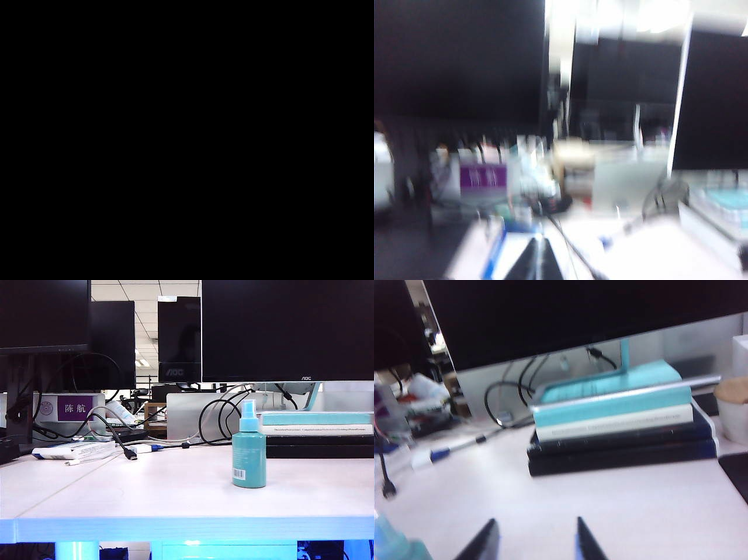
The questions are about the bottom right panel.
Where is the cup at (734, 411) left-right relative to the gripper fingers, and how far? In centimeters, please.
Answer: right: 24.7 cm
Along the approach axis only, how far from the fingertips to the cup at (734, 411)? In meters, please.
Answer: around 0.275 m
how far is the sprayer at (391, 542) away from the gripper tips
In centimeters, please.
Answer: around 21.4 cm
